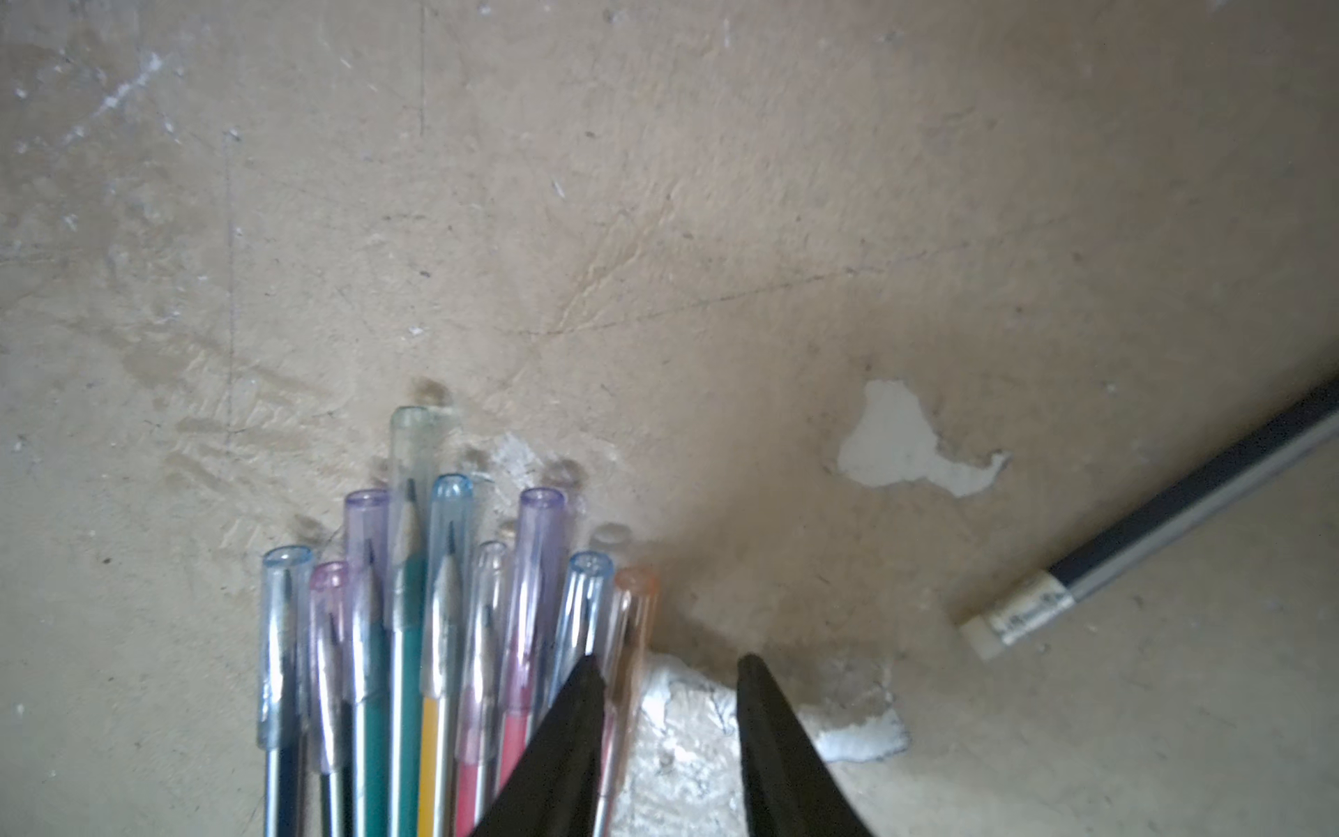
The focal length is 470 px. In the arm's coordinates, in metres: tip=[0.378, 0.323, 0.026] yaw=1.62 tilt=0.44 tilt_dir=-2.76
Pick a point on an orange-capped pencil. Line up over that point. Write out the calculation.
Orange-capped pencil: at (632, 602)
Going straight down, the gripper lands at: (677, 652)
Error right in the picture ≈ -0.009 m
Error up in the picture ≈ 0.011 m
Picture right, in the arm's axes = (cos(yaw), sin(yaw)) = (cos(1.62), sin(1.62)) = (-0.049, 0.999)
Picture up, in the arm's axes = (-sin(yaw), cos(yaw)) = (-0.999, -0.049)
Move = error right × picture right + error up × picture up = -0.009 × (-0.049, 0.999) + 0.011 × (-0.999, -0.049) = (-0.011, -0.010) m
Target = tip + move = (0.378, 0.323) + (-0.011, -0.010) = (0.367, 0.313) m
Length of the move = √((-0.011)² + (-0.010)²) = 0.015 m
Lined up to begin with (within 0.02 m)? 0.015 < 0.02, so yes
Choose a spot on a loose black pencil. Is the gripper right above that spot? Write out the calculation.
Loose black pencil: at (1188, 499)
Going straight down, the gripper lands at: (677, 652)
Error right in the picture ≈ 0.095 m
Error up in the picture ≈ 0.037 m
Picture right, in the arm's axes = (cos(yaw), sin(yaw)) = (cos(1.62), sin(1.62)) = (-0.049, 0.999)
Picture up, in the arm's axes = (-sin(yaw), cos(yaw)) = (-0.999, -0.049)
Move = error right × picture right + error up × picture up = 0.095 × (-0.049, 0.999) + 0.037 × (-0.999, -0.049) = (-0.042, 0.093) m
Target = tip + move = (0.378, 0.323) + (-0.042, 0.093) = (0.336, 0.416) m
Length of the move = √((-0.042)² + 0.093²) = 0.102 m
Lined up (within 0.02 m)? 0.102 ≥ 0.02, so no
